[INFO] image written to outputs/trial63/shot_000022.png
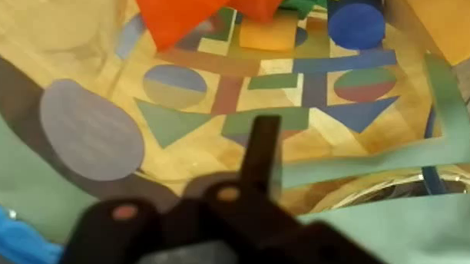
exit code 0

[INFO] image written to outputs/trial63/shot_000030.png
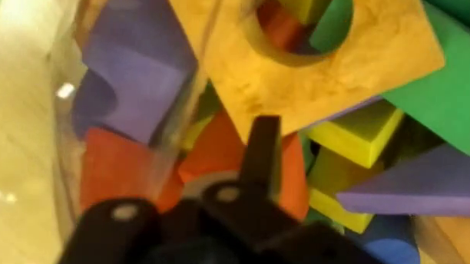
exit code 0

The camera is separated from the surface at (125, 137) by 240 mm.
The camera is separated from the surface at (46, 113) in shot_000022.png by 255 mm.
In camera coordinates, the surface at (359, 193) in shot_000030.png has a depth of 244 mm.
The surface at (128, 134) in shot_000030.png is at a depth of 239 mm.
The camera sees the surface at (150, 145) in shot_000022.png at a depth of 292 mm.
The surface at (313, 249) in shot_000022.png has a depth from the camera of 92 mm.
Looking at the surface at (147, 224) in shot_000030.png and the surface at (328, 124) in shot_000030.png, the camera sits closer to the surface at (147, 224) in shot_000030.png.
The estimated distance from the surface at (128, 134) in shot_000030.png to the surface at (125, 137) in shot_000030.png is 2 mm.
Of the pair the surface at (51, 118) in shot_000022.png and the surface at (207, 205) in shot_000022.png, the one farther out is the surface at (51, 118) in shot_000022.png.
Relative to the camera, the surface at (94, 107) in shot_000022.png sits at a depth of 279 mm.
